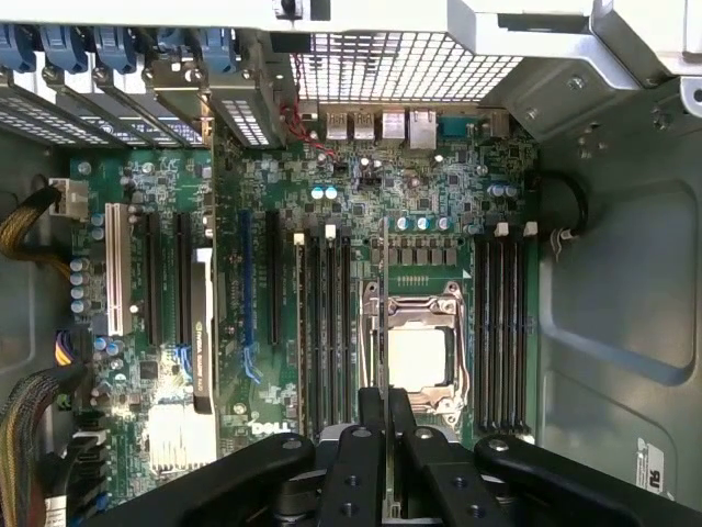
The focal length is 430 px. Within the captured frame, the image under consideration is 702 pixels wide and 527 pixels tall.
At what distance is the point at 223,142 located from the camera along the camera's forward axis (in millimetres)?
238

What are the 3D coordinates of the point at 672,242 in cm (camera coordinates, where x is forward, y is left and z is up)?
(18.4, -13.9, 1.1)

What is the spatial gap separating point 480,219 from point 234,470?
25.5 centimetres

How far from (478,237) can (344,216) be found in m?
0.09

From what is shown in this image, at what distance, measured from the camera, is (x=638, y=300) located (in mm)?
210

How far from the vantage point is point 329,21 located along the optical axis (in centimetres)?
14.6

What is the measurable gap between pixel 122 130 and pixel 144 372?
158mm

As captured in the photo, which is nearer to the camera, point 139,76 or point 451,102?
point 139,76

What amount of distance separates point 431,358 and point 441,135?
0.500ft

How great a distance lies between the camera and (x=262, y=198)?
29.5 cm

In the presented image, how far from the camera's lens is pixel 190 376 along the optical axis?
28.6cm

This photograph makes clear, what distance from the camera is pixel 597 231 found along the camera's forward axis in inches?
9.70

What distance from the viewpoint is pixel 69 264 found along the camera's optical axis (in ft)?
0.93

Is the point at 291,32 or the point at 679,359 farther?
the point at 679,359

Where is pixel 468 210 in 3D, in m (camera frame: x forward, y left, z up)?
(0.302, -0.083, 0.041)

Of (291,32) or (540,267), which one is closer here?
(291,32)

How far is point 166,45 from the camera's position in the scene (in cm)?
17.5

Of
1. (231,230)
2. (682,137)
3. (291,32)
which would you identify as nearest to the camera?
(291,32)

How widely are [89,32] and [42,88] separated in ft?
0.13

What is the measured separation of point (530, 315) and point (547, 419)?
2.89 inches

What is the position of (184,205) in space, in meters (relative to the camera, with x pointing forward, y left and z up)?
(0.292, 0.112, 0.043)

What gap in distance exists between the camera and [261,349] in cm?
29.8

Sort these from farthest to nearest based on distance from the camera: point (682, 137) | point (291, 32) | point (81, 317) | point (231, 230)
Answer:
1. point (81, 317)
2. point (231, 230)
3. point (682, 137)
4. point (291, 32)
